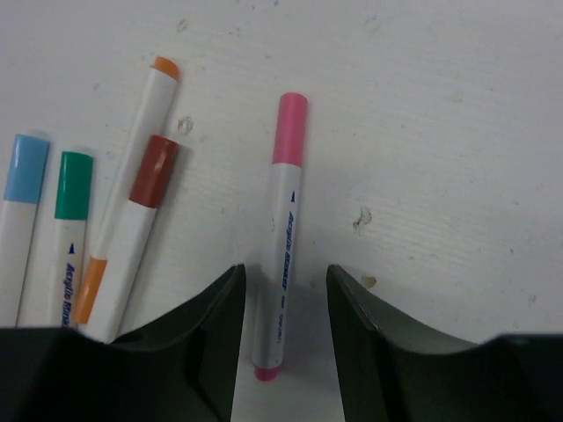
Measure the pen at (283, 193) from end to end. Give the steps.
Actual size ≈ 12.3 cm
Opposite edges: (265, 379), (293, 93)
Size in the image = sqrt((293 - 265)^2 + (379 - 93)^2) = 287 px
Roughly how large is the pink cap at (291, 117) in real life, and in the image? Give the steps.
Actual size ≈ 3.0 cm
Opposite edges: (287, 162), (294, 93)
Size in the image = sqrt((294 - 287)^2 + (162 - 93)^2) = 69 px
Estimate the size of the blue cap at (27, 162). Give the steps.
Actual size ≈ 3.0 cm
Opposite edges: (20, 202), (32, 137)
Size in the image = sqrt((32 - 20)^2 + (202 - 137)^2) = 66 px
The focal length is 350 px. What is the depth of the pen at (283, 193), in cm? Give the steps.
Distance from the camera = focal length * actual size / size in the image = 350 * 12.3 / 287 = 15.0 cm
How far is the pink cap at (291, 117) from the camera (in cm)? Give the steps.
Distance from the camera = focal length * actual size / size in the image = 350 * 3.0 / 69 = 15.2 cm
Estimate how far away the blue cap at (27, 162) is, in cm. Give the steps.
Distance from the camera = focal length * actual size / size in the image = 350 * 3.0 / 66 = 15.9 cm
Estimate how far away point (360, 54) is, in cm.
15.1
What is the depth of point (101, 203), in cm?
16.0
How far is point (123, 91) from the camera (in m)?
0.158
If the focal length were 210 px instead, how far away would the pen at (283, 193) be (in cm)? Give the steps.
Distance from the camera = focal length * actual size / size in the image = 210 * 12.3 / 287 = 9.0 cm
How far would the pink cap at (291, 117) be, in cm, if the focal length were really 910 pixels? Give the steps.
Distance from the camera = focal length * actual size / size in the image = 910 * 3.0 / 69 = 39.6 cm
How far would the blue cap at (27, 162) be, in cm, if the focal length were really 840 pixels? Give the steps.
Distance from the camera = focal length * actual size / size in the image = 840 * 3.0 / 66 = 38.2 cm
